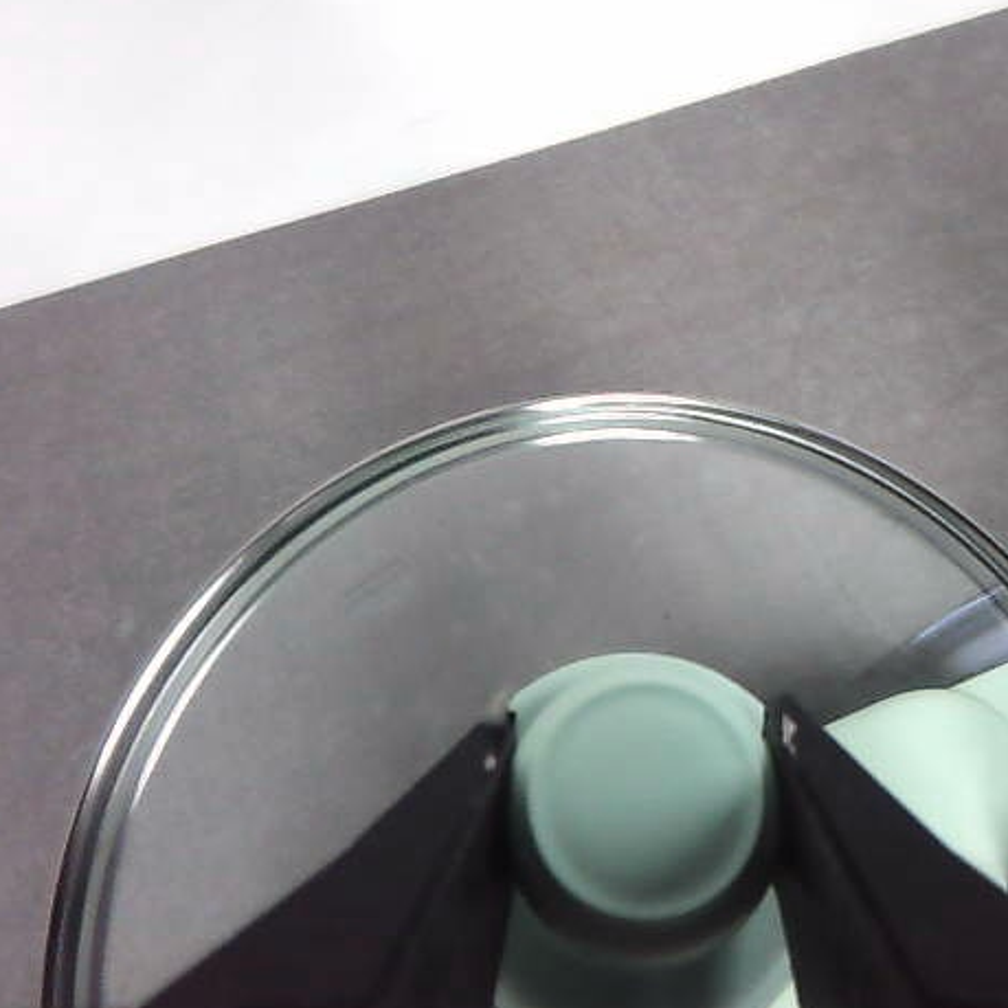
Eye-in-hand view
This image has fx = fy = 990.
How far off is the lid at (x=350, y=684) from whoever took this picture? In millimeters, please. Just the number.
156
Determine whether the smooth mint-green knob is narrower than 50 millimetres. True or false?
true
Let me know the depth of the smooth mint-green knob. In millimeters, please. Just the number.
105
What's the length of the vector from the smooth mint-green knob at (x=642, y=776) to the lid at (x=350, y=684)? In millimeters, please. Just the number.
69
